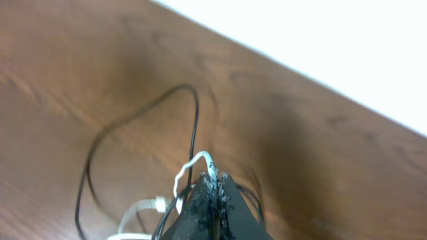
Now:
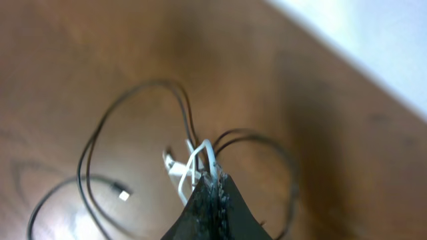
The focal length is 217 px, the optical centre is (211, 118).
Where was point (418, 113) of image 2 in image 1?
[371, 109]
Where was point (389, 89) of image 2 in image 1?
[340, 91]
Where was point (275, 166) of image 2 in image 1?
[247, 184]
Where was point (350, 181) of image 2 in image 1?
[325, 185]
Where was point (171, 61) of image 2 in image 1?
[126, 98]
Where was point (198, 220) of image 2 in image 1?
on the gripper
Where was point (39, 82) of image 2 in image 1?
out of view
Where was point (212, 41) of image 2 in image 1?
[165, 74]
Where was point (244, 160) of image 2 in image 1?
hidden
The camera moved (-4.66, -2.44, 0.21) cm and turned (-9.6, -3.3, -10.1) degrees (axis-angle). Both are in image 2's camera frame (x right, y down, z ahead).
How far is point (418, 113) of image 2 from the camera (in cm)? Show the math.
Match in image 1: (371, 109)
Lens distortion: small
With the camera's turn undone = (371, 109) rotated by (9.6, 3.3, 10.1) degrees = (395, 102)
Disparity in x = 395 − 418 = -23 px
Pixels from centre = 395 − 211 = 184 px
Depth = (focal length × move right − pixels from centre × move ahead) ÷ disparity = (217 × (-4.66) − 184 × 0.21) ÷ (-23) = (-1011.22 − 38.64) ÷ (-23) = -1049.86 ÷ (-23) = 45.6 cm
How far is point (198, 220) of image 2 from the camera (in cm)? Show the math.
Match in image 1: it moves with the camera, so can't triangulate
Depth by eye ≈ 6.5 cm
